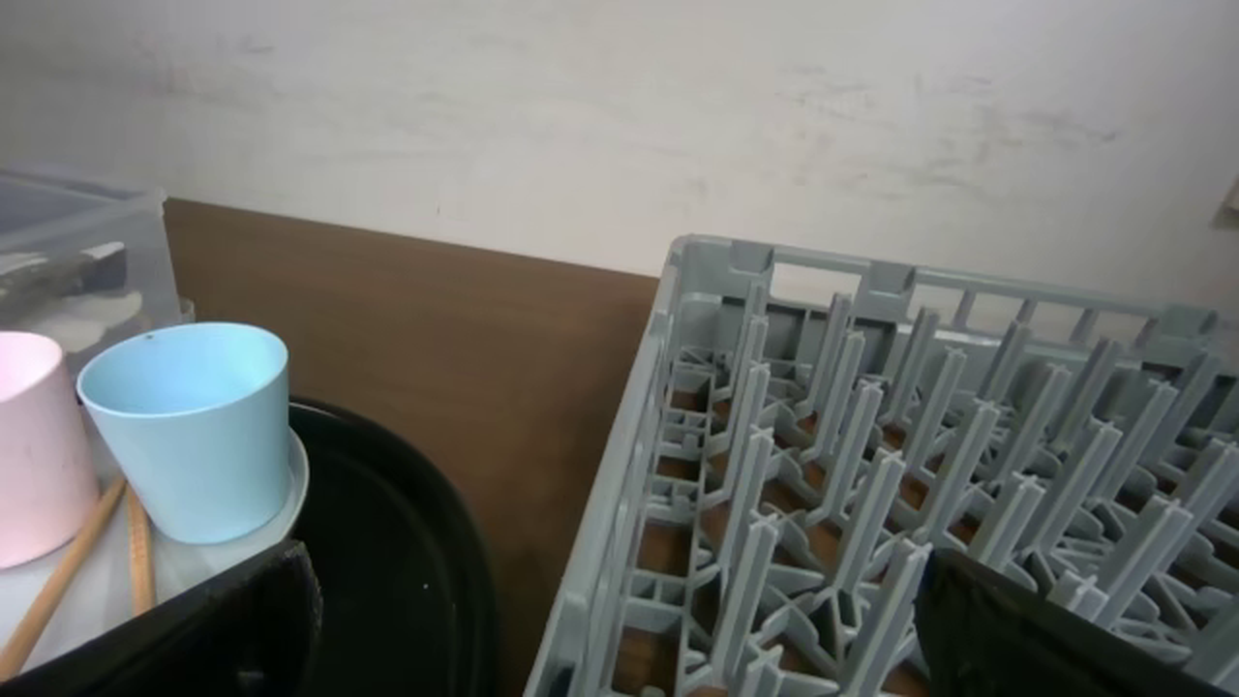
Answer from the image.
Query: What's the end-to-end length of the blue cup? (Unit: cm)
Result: 9.8 cm
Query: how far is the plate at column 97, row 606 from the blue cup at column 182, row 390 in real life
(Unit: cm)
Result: 9.6 cm
